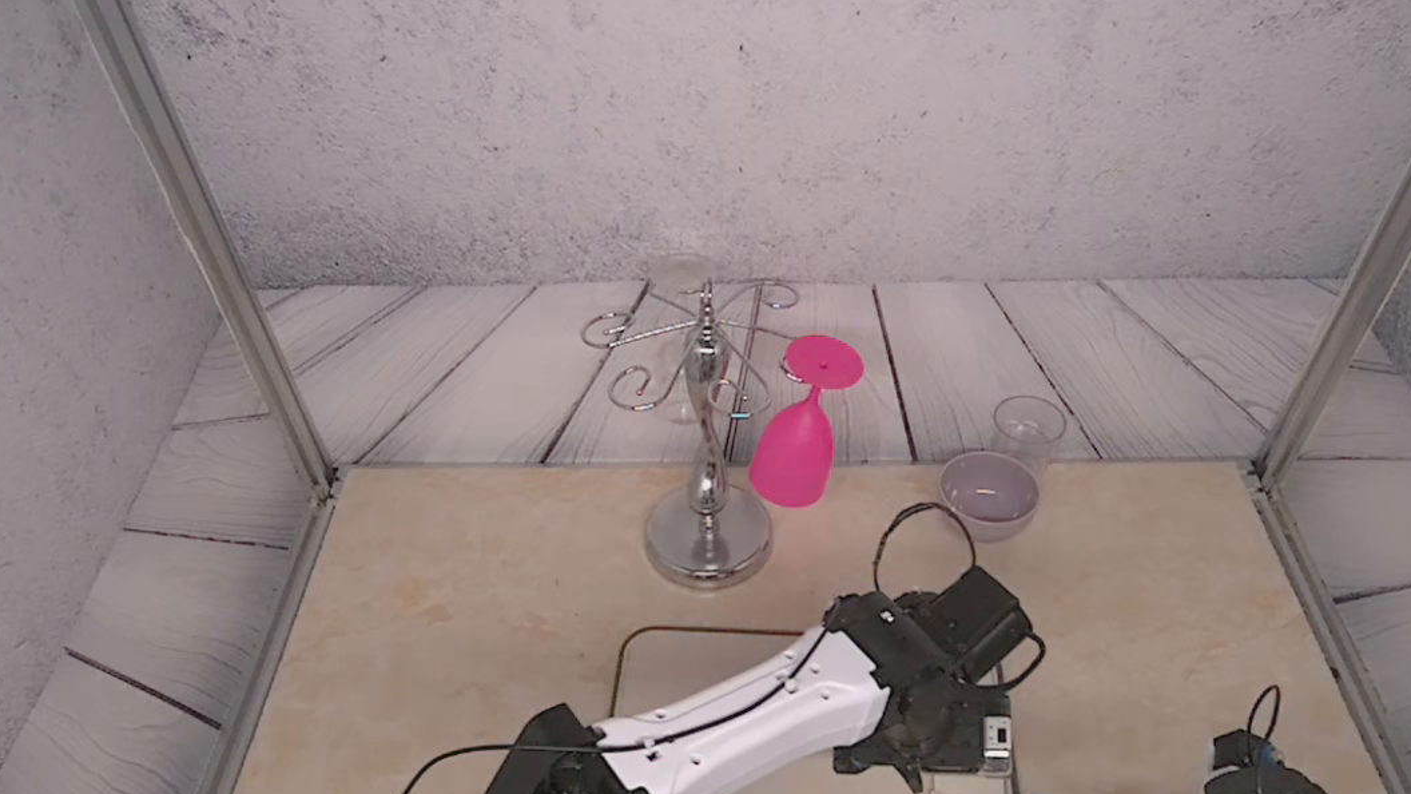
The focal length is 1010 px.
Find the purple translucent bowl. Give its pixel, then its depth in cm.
(986, 495), 116.7 cm
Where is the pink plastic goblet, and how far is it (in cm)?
(793, 464), 103.5 cm
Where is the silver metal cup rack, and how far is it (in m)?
(712, 532), 1.152 m
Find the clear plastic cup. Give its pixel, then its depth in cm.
(1032, 425), 121.7 cm
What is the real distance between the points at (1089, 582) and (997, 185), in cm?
44.5
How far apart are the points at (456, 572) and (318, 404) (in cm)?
27.6
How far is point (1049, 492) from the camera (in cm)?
122.4
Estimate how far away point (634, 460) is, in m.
1.264
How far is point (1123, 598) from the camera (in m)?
1.116
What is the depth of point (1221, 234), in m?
1.038
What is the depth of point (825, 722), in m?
0.589
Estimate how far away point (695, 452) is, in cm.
109.9
